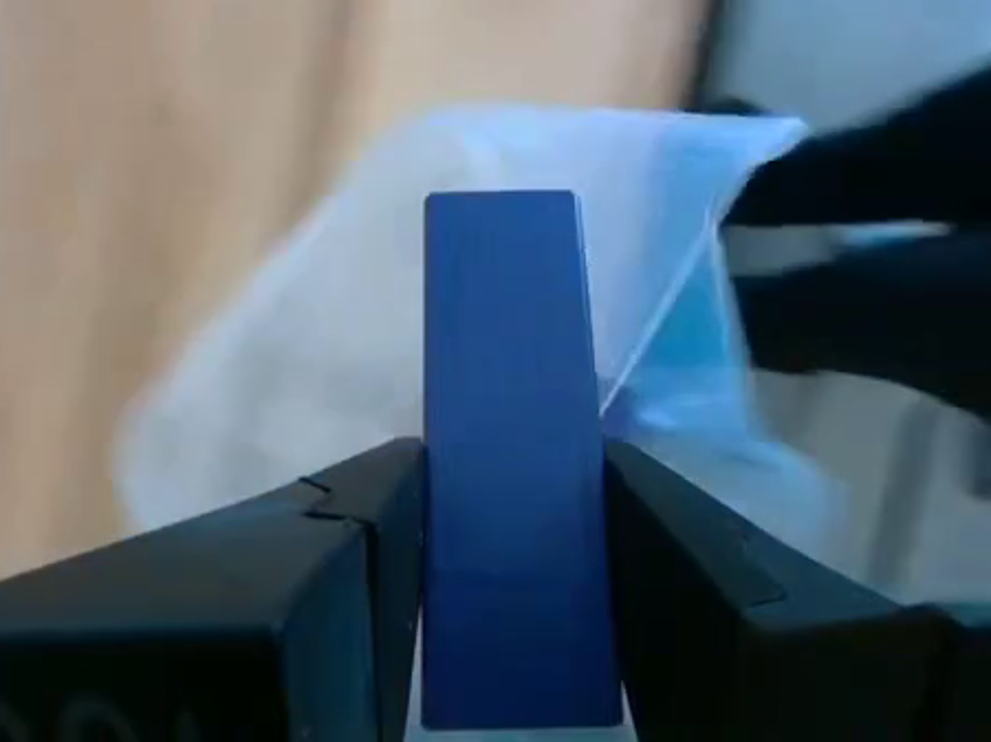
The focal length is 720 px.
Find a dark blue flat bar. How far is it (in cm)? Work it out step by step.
Location: (512, 410)
Edges: (428, 459), (602, 459)
Apparent size = 602 - 428 = 174 px
Actual size ≈ 2.3 cm
Distance from the camera = focal length * actual size / apparent size = 720 * 2.3 / 174 = 9.5 cm
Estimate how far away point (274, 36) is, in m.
0.215
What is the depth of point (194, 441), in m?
0.225
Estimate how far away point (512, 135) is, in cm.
25.2
